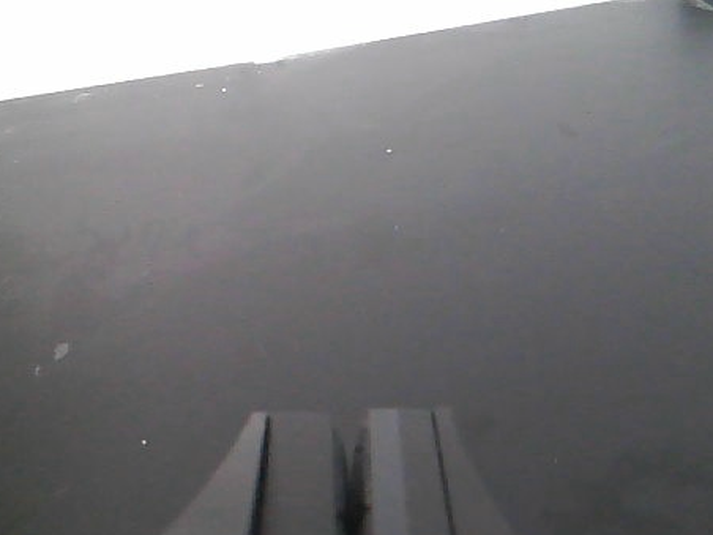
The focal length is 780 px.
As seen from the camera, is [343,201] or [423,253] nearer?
[423,253]

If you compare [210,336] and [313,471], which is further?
[210,336]

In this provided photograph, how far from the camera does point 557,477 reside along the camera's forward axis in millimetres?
293

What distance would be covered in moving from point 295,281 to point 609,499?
21.7 centimetres

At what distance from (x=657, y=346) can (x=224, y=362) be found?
0.668 feet

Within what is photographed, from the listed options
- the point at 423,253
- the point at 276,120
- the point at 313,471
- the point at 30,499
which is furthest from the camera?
the point at 276,120

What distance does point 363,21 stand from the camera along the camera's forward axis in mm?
800

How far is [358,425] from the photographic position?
0.334m

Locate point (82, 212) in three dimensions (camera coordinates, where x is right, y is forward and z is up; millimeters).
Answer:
(-202, 574, 41)

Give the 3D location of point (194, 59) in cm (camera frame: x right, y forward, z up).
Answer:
(-16.9, 81.4, 21.8)

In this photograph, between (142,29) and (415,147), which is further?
(142,29)

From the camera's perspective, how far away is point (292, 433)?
0.354 feet

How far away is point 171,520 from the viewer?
0.308m

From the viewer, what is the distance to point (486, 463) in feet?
1.001

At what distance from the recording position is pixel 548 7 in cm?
79.6

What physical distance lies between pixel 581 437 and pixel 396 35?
583mm

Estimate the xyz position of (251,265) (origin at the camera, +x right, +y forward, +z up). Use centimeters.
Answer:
(-6.3, 46.7, 0.1)

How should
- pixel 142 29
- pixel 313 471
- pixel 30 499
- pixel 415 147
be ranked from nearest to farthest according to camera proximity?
pixel 313 471, pixel 30 499, pixel 415 147, pixel 142 29

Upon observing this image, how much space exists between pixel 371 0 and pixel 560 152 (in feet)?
1.157

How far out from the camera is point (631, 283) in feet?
1.267

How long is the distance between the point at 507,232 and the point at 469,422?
0.503 feet

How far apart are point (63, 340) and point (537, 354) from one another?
0.840 feet

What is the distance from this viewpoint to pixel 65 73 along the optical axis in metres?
0.819
